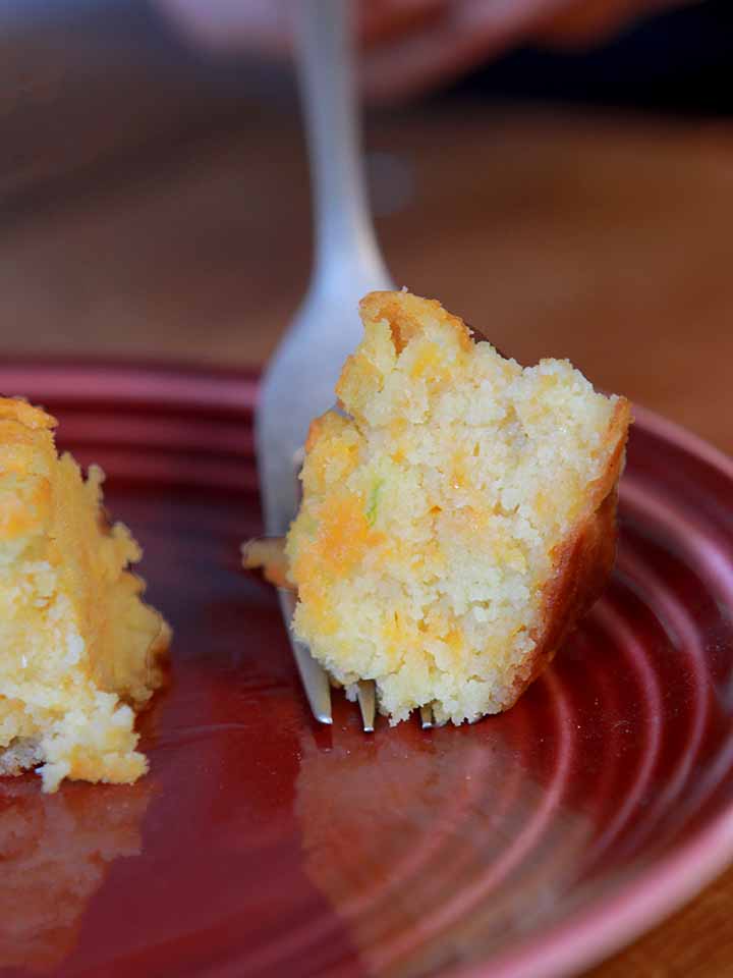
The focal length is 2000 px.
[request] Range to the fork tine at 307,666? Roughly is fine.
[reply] 27 centimeters
